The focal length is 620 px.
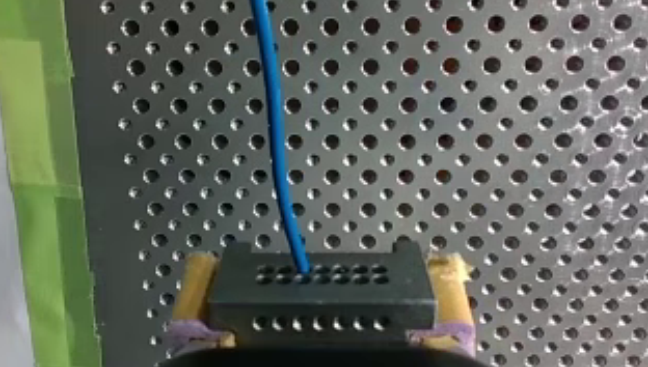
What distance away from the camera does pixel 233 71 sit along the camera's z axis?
1.049ft

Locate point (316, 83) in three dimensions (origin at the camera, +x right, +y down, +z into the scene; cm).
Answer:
(-0.4, -5.2, 32.6)

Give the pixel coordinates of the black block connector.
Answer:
(320, 299)

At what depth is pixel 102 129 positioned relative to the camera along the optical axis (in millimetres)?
334

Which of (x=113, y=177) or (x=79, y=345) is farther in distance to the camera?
(x=79, y=345)

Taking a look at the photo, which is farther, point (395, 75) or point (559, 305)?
point (559, 305)

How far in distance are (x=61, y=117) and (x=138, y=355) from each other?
0.157 meters

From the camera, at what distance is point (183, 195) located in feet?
1.140

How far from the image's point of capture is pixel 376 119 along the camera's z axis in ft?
1.073

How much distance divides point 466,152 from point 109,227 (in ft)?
0.670

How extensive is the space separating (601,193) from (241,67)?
0.664ft

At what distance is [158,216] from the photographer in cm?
35.3

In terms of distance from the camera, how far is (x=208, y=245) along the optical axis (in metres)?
0.360

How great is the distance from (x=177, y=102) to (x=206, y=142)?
0.026m

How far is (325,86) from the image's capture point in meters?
0.321

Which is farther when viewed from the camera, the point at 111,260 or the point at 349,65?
the point at 111,260

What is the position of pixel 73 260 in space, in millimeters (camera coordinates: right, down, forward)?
(-147, 45, 366)

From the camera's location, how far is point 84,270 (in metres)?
0.369
